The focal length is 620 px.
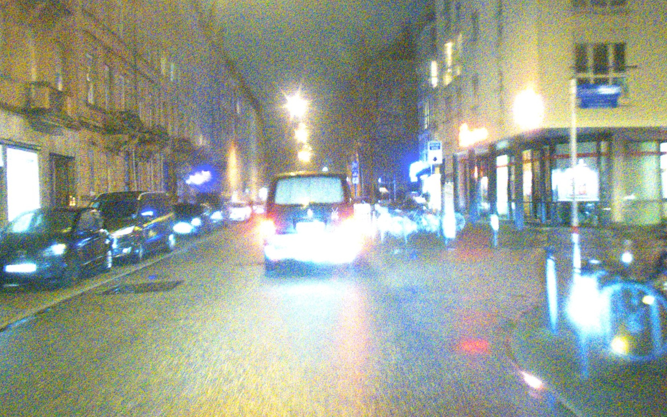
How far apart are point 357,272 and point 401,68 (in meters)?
58.4

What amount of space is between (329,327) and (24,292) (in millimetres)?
6665

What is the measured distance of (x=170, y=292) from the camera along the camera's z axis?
34.1ft

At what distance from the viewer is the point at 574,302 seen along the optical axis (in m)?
5.22

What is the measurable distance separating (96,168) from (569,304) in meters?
24.7

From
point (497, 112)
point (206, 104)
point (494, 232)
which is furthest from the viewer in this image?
point (206, 104)

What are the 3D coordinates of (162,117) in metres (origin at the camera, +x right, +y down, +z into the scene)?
(-10.61, -5.42, 38.46)

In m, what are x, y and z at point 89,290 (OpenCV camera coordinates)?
(-4.51, 1.44, 11.47)

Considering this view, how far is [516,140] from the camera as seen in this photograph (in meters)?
21.9

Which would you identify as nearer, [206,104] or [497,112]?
[497,112]

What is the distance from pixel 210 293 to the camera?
393 inches

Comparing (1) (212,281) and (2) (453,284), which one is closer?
(2) (453,284)

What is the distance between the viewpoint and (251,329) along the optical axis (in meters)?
7.31

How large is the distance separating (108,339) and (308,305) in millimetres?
2811

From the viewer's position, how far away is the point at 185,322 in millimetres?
7908

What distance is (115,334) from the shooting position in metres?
7.34

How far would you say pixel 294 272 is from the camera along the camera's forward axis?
38.5ft

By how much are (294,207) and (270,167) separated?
0.84 meters

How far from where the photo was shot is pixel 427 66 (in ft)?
173

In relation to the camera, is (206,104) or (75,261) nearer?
(75,261)

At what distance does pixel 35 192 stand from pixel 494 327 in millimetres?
17782

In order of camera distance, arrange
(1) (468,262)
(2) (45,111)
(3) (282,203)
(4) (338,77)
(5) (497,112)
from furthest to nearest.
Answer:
1. (4) (338,77)
2. (5) (497,112)
3. (2) (45,111)
4. (1) (468,262)
5. (3) (282,203)

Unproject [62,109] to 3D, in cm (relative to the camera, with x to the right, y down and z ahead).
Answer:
(-934, -327, 2129)
